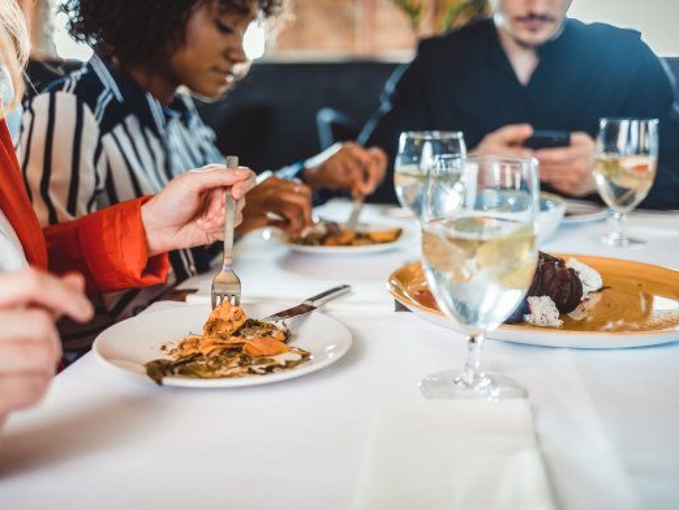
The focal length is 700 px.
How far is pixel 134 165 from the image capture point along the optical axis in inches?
56.1

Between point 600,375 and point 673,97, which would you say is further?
point 673,97

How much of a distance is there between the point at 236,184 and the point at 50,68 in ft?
3.57

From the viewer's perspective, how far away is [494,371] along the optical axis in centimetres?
68

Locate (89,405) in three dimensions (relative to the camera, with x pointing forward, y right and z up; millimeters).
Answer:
(582, -210, -126)

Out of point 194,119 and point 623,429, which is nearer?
point 623,429

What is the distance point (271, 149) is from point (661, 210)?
2.49m

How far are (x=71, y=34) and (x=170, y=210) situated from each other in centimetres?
84

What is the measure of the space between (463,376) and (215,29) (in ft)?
3.93

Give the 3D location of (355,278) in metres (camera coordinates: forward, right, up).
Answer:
(1.04, 0.02, -0.03)

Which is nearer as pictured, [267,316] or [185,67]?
[267,316]

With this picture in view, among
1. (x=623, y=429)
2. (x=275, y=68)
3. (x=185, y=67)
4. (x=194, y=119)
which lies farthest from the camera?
(x=275, y=68)

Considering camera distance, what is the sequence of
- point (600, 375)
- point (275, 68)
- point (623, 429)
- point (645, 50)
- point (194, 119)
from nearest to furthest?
point (623, 429), point (600, 375), point (194, 119), point (645, 50), point (275, 68)

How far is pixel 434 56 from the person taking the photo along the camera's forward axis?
2.84m

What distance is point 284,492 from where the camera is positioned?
46 centimetres

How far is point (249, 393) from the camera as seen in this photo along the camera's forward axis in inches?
24.1

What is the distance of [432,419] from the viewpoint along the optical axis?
1.80ft

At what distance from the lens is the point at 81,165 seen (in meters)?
1.29

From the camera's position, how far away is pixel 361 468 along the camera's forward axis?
49 cm

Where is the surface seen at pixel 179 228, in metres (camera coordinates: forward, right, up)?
(1.01, -0.23, 0.04)

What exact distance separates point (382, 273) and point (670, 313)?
0.41 meters

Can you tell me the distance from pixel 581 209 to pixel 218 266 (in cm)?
91

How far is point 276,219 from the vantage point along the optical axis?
1.31 m
